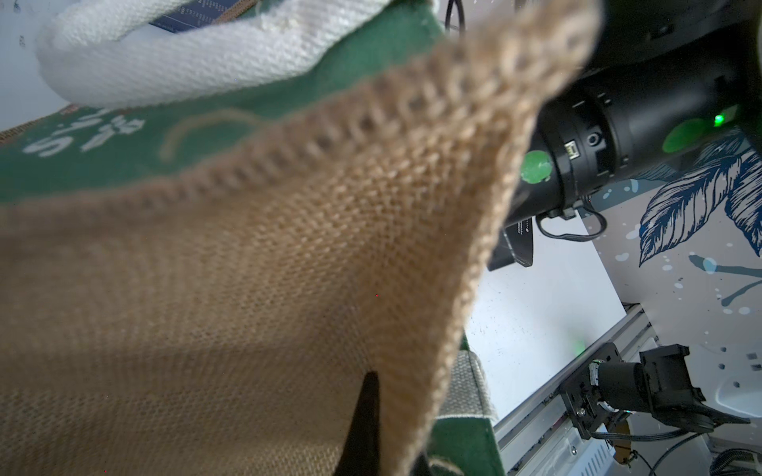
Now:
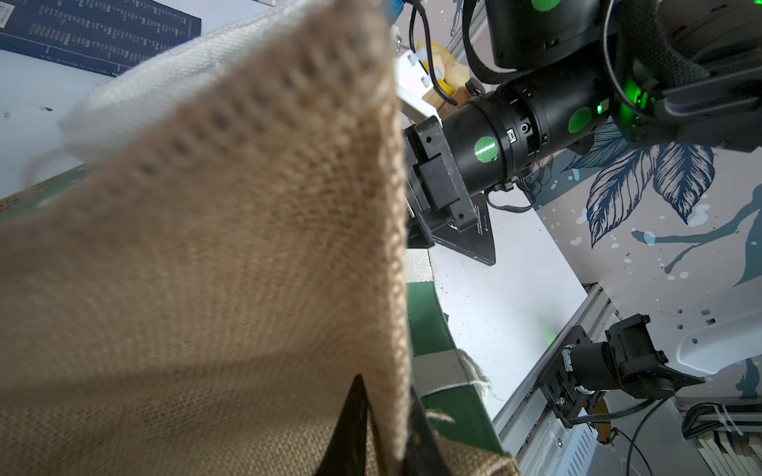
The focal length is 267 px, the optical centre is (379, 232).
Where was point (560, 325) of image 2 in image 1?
[591, 339]
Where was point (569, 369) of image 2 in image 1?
[595, 383]
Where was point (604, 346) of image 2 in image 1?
[637, 368]
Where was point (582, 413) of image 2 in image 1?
[602, 429]
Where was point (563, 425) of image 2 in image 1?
[580, 435]
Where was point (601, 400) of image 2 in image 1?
[624, 420]
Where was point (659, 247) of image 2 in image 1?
[720, 277]
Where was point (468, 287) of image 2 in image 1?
[501, 284]
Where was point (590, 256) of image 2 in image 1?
[636, 275]
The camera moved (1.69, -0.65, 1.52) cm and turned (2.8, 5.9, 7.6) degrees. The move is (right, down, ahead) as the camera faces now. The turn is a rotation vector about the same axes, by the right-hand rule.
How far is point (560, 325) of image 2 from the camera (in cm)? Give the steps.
Same point in image 1: (591, 339)
Lens distortion: small
Without the rotation = (591, 339) rotated by (-2.8, -5.9, -7.6) degrees = (565, 320)
Shift in x = 565 - 560 = 5 px, too small to triangulate
Estimated depth ≈ 51.1 cm
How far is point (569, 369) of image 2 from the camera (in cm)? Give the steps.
Same point in image 1: (595, 383)
Lens distortion: small, but non-square pixels can throw off triangulation
Estimated depth ≈ 43.4 cm
